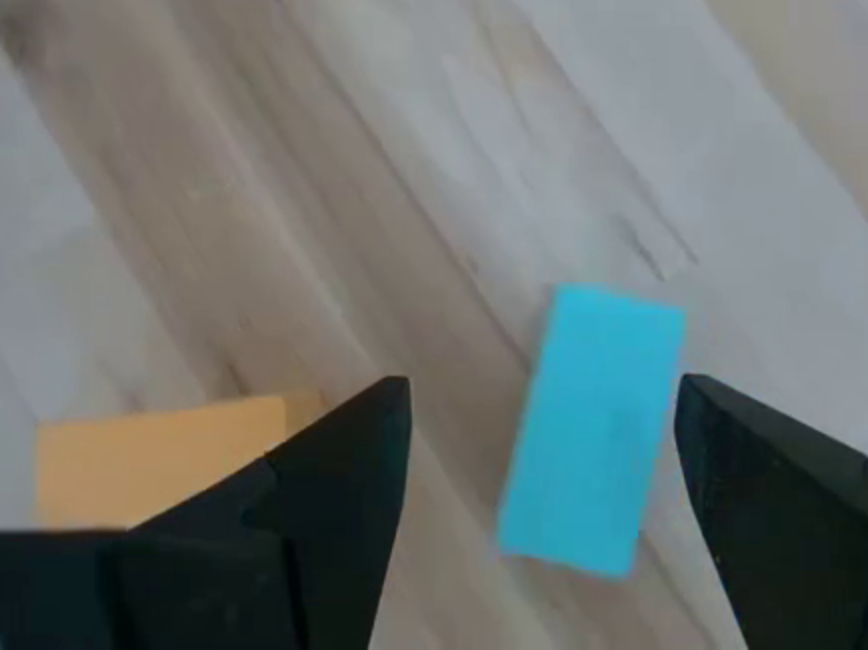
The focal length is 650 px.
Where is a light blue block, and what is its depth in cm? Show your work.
Location: (593, 427)
Endpoints: (558, 562), (626, 294)
Span in pixels = sqrt((626 - 558)^2 + (562 - 294)^2) = 276 px
Real span: about 6.0 cm
Depth = focal length * real span / span in pixels = 650 * 6.0 / 276 = 14.1 cm
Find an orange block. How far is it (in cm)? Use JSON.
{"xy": [159, 469], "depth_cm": 14.5}
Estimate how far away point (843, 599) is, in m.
0.06
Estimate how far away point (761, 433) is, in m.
0.08
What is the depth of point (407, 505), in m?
0.17
